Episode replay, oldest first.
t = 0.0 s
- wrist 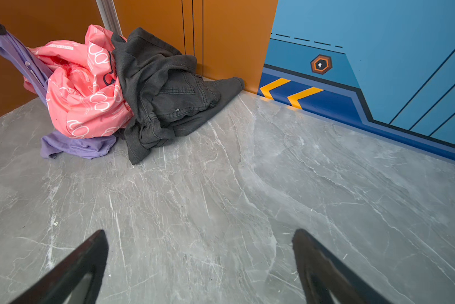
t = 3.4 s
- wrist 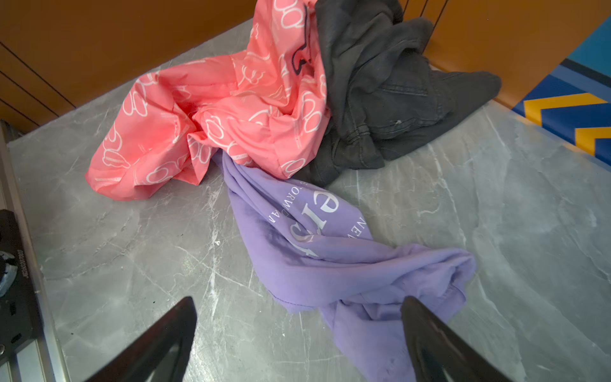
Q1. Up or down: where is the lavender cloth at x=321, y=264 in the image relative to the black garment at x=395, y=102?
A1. down

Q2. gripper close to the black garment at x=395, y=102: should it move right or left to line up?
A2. right

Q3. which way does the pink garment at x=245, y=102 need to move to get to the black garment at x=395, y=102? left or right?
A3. right

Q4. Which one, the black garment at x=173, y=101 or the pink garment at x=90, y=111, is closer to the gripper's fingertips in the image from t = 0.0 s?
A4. pink garment

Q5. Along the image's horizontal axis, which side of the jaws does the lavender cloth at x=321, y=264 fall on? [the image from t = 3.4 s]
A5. right

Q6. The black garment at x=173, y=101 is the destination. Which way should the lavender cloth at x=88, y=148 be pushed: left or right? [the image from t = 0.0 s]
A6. right

